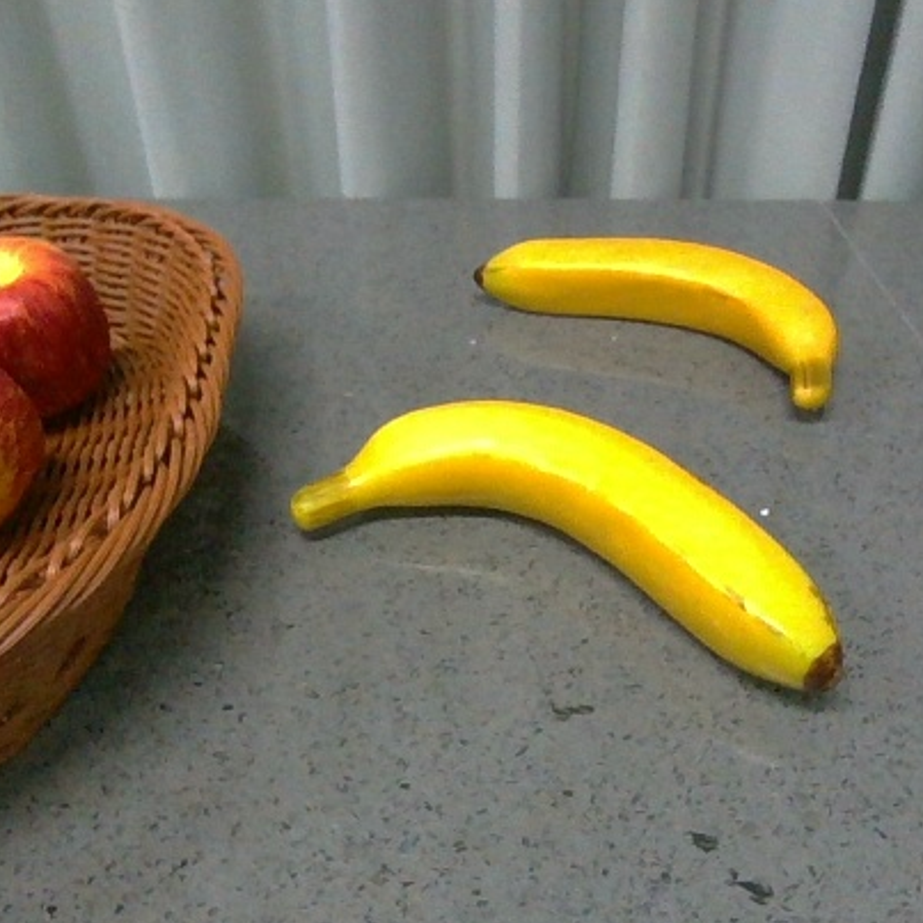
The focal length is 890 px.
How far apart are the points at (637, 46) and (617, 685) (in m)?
0.439
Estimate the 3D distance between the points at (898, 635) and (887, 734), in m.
0.044
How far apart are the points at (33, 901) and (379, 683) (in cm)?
10.6
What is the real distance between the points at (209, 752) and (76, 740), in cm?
4.1
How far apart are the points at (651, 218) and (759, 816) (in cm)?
44.3
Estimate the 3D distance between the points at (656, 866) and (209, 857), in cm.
11.8
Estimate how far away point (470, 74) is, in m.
0.673
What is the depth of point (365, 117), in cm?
59.4
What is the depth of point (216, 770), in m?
0.256
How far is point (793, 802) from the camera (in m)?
0.247
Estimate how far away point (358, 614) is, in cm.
30.6
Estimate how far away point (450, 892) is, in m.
0.227
